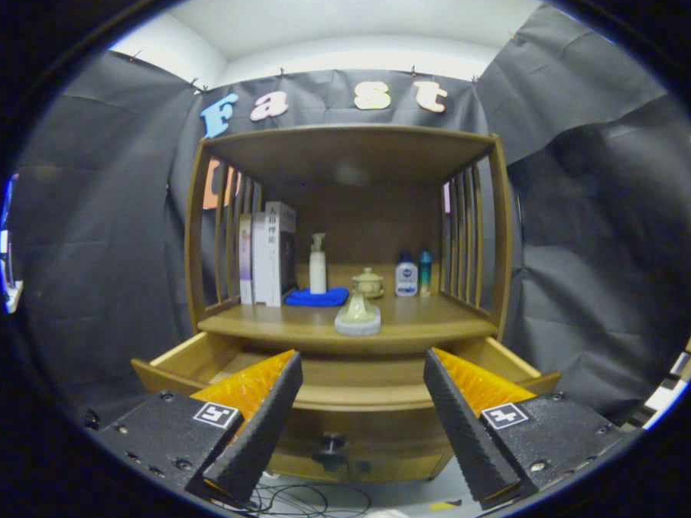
* **direct distance the countertop stand books near <265, 254>–the top shelf near <347, 144>:** 32.3cm.
* **Distance (the pump bottle near <318, 263>, the blue cloth near <316, 297>):** 12.6cm.
* **the small lidded cup near <368, 282> / the spot at <517, 195> distance:** 83.3cm.
* **the countertop stand books near <265, 254> camera depth:** 54.3cm.
* **the small lidded cup near <368, 282> observed depth:** 62.1cm.
* **3D dist the spot at <292, 81> to the spot at <514, 375>:** 166.4cm.
* **the blue cloth near <316, 297> camera range:** 56.7cm.
